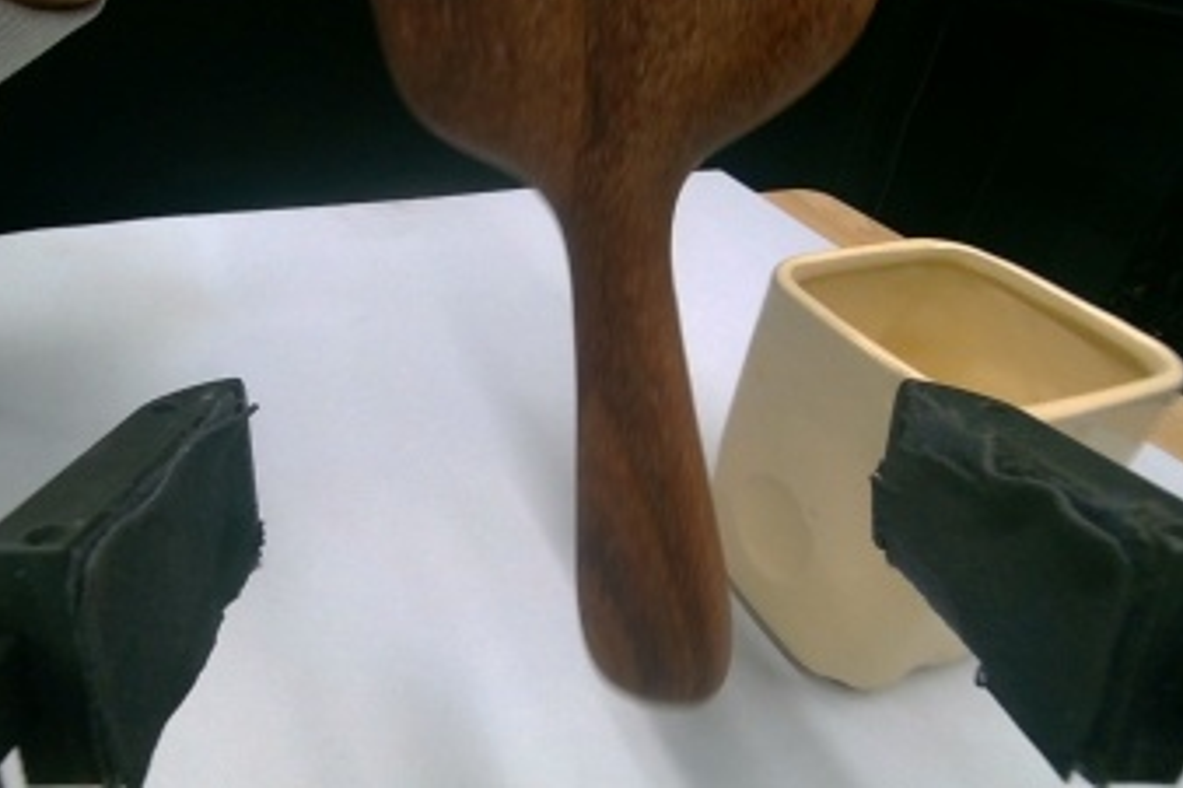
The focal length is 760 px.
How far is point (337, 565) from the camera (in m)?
0.259
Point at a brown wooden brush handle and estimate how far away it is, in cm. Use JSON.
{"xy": [649, 569], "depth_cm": 14.2}
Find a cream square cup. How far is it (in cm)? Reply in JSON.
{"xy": [908, 306], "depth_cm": 24.6}
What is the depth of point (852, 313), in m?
0.239
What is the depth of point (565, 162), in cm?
12.6
